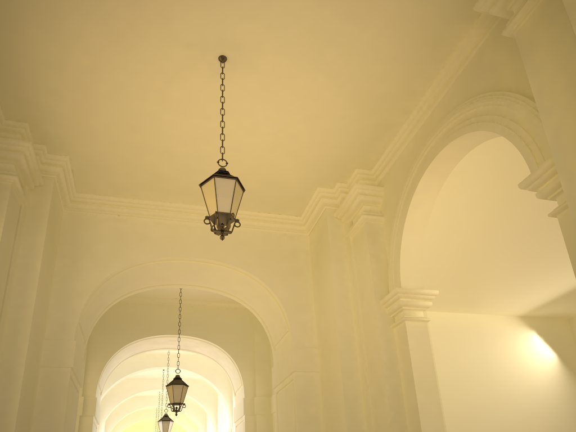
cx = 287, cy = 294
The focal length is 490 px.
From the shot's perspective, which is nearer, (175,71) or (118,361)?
(175,71)

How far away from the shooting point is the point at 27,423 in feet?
22.4

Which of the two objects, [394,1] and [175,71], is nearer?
[394,1]

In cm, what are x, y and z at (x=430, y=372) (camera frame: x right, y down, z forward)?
(198, 108, 683)

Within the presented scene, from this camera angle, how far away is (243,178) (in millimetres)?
8356

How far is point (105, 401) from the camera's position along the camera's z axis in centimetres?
2026

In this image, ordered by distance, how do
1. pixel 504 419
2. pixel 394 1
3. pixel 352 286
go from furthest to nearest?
1. pixel 504 419
2. pixel 352 286
3. pixel 394 1

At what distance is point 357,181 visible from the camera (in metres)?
8.41

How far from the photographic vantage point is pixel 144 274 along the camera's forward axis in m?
9.11

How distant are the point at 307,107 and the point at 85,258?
4.43 m

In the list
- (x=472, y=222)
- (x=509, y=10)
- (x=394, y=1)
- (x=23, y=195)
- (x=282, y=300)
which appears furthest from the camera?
(x=472, y=222)

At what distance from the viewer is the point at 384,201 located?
8.04m

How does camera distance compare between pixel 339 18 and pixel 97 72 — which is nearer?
pixel 339 18

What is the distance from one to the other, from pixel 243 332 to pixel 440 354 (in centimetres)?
600

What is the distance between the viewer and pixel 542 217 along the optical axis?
10299 mm

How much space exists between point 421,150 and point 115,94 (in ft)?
13.8

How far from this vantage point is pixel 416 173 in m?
6.97

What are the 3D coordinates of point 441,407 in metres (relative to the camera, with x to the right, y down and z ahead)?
(2.21, 1.62, 7.06)

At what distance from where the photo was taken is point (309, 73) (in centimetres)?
637

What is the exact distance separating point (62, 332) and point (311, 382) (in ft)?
13.6

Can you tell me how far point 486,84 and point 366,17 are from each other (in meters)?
1.59

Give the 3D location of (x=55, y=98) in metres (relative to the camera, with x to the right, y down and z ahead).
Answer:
(-3.08, -2.60, 6.53)

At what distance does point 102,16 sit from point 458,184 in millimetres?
6369
